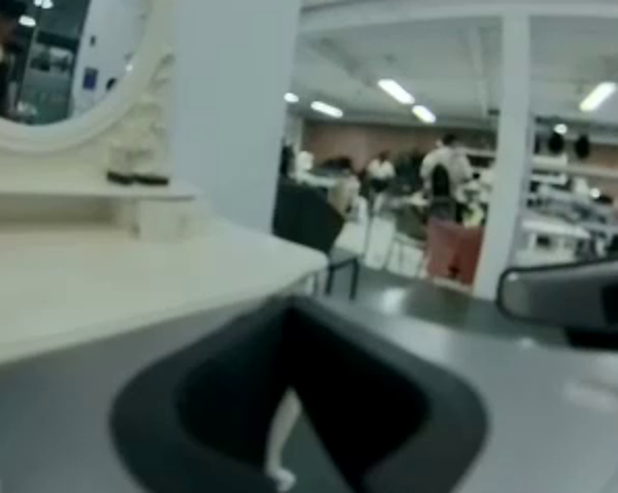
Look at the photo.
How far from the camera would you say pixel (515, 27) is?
It's roughly 1.88 m from the lens.

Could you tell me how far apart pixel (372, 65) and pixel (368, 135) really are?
Around 1.17 m, point to point.

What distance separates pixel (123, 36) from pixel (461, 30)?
Straight line: 3.05 m.

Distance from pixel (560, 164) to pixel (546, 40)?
About 1.18 m.

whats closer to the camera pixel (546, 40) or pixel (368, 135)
Going with pixel (546, 40).

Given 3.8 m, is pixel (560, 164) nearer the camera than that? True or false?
True

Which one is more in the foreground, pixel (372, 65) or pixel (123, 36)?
The closer one is pixel (123, 36).

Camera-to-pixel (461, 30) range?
2.34 m from the camera.

